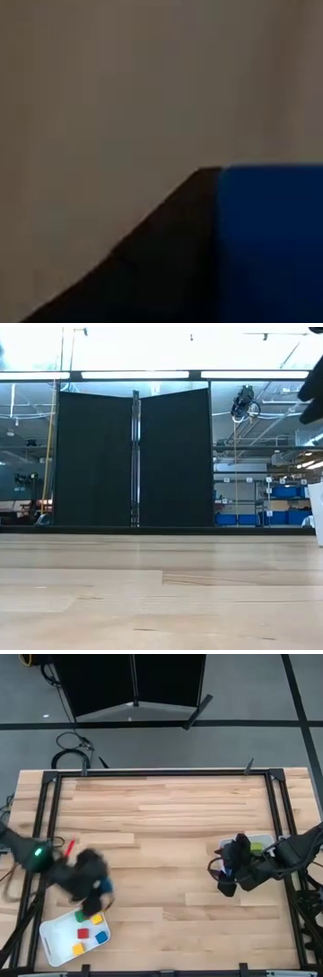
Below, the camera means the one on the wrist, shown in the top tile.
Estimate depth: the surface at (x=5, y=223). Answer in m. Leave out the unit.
0.281
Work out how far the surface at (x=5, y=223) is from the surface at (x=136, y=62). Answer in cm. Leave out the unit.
8.4
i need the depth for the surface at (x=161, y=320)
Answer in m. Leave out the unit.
0.063
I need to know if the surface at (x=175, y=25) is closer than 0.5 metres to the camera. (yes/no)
Yes
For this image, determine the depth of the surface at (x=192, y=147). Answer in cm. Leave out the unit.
28.8
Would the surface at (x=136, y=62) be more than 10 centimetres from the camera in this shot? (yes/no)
Yes
